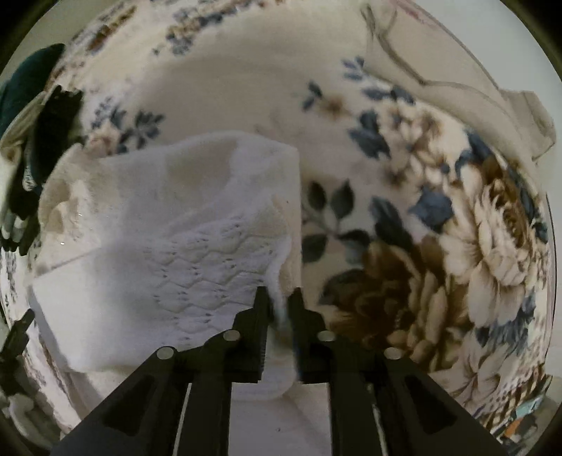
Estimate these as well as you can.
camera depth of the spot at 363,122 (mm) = 184
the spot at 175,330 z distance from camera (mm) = 150
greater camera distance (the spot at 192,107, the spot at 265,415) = spot at 192,107
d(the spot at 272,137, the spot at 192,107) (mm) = 100
